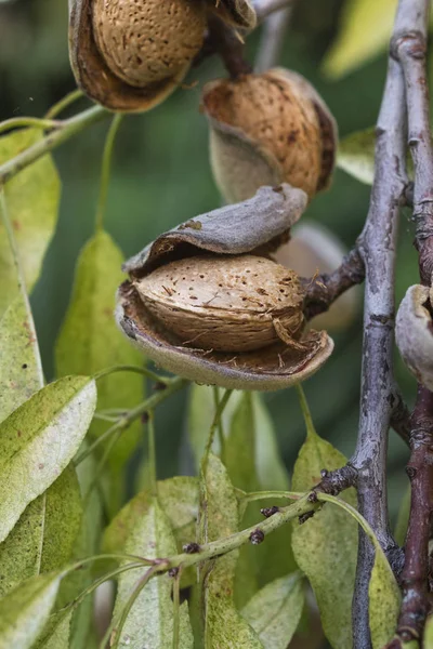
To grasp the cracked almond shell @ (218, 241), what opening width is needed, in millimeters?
Approx. 35mm

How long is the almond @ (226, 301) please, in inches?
Approx. 1.3in

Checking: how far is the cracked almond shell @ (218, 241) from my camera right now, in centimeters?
Approx. 25.0cm

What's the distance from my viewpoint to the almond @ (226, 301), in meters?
Approx. 0.249m

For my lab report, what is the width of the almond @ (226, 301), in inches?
Approx. 0.7in

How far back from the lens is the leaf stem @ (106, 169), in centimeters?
Approx. 32.3cm

